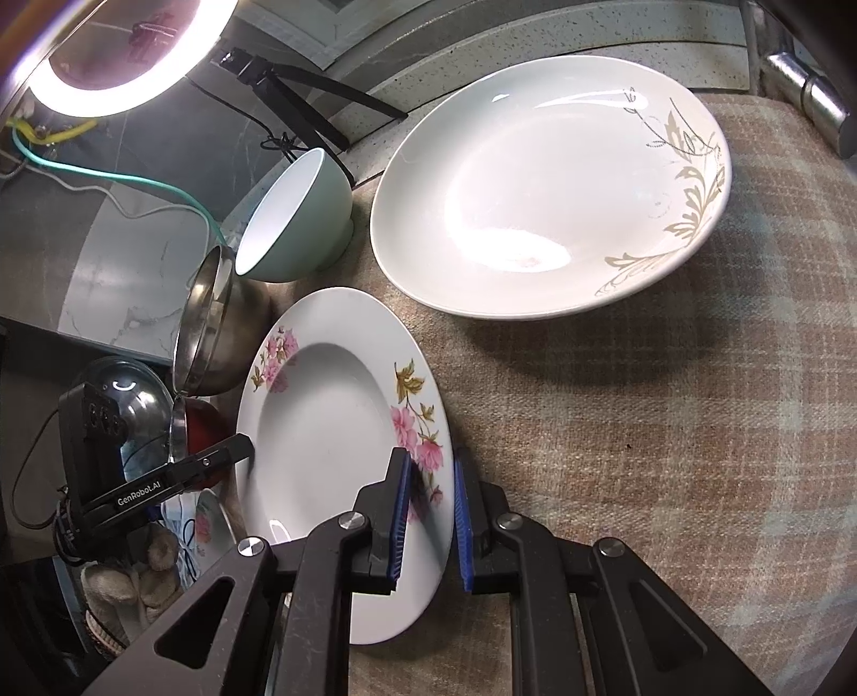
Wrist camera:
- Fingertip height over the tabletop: 0.6 inches.
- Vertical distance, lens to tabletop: 4.9 inches.
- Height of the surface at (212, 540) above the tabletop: 0.7 inches.
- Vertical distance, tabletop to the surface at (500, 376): 0.0 inches.
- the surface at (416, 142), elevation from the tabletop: 0.8 inches.
